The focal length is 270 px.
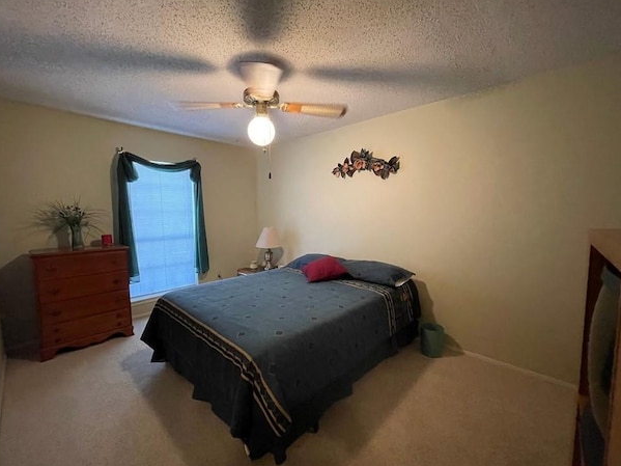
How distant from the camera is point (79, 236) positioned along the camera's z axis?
2577 mm

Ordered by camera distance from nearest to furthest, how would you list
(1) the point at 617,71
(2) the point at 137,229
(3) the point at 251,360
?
1. (3) the point at 251,360
2. (1) the point at 617,71
3. (2) the point at 137,229

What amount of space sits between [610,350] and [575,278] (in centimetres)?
156

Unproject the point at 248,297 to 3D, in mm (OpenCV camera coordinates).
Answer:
(-523, 539, 2230)

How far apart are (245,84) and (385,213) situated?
182cm

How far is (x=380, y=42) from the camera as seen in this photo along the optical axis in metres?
1.56

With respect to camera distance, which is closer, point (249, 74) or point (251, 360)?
point (251, 360)

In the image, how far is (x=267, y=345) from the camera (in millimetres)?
1495

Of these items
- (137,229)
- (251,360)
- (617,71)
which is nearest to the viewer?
(251,360)

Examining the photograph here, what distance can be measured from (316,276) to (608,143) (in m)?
2.33

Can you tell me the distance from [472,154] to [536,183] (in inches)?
20.3

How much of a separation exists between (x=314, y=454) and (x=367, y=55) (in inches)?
92.8

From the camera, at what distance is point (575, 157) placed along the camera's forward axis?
189cm

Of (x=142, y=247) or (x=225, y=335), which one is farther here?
(x=142, y=247)

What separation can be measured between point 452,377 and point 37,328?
3.73 meters

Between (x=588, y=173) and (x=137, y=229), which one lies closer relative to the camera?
(x=588, y=173)

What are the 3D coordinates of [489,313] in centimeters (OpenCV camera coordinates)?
(153, 69, 231)

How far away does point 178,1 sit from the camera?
4.08 ft

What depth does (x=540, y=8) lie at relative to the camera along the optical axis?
132 centimetres

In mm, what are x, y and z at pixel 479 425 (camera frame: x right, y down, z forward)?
(1037, 1180, 1662)

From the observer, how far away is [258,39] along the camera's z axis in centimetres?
153

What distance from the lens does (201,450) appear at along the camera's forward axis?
4.78ft

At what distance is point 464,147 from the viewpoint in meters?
2.36
